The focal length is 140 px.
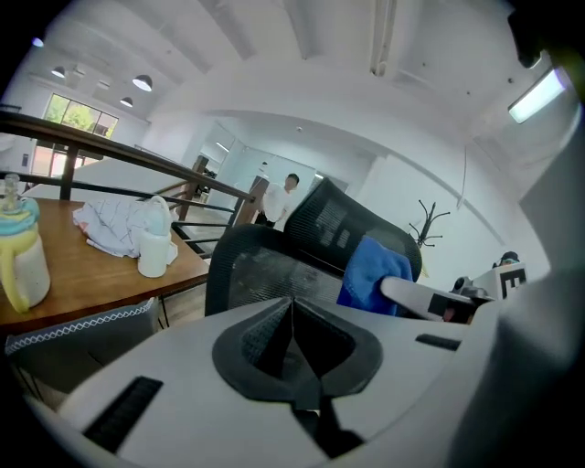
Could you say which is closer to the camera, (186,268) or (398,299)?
(398,299)

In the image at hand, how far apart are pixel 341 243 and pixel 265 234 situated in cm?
15.1

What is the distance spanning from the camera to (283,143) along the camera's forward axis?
135.40 inches

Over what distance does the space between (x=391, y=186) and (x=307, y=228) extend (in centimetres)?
150.6

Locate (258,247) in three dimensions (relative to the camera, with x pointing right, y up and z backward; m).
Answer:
(-0.057, -0.027, -0.235)

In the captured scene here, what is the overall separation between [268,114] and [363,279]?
2287 millimetres

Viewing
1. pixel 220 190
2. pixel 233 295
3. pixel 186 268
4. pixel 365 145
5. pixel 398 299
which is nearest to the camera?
pixel 398 299

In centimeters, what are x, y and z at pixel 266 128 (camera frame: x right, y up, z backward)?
(-67.0, 283.5, -324.4)

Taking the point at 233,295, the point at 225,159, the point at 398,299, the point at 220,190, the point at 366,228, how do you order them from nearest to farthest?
1. the point at 398,299
2. the point at 233,295
3. the point at 366,228
4. the point at 220,190
5. the point at 225,159

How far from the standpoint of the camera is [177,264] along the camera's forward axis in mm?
385

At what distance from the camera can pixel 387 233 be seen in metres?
0.30

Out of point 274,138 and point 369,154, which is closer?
point 369,154

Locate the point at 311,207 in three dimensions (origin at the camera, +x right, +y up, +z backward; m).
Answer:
(0.031, 0.037, -0.210)

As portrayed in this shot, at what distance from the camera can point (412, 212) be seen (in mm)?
1150

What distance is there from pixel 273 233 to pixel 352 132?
1.68 metres

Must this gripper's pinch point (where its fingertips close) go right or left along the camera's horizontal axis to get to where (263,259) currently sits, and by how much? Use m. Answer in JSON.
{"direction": "left", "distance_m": 0.056}

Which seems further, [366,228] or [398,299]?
[366,228]

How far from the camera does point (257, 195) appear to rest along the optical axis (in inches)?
65.95

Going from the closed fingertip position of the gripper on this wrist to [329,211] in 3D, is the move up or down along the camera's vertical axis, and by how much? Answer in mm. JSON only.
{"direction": "up", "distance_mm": 90}

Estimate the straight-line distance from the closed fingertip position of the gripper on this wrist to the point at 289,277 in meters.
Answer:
0.15

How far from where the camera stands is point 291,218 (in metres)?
0.20

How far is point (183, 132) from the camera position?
2314mm

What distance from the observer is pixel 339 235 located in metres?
0.27

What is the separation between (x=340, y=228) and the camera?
0.870ft

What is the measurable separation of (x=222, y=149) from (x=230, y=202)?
1612 millimetres

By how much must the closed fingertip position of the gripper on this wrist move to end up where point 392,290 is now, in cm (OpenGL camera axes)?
(10.2, -1.0, -1.3)

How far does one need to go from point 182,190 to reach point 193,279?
2537 millimetres
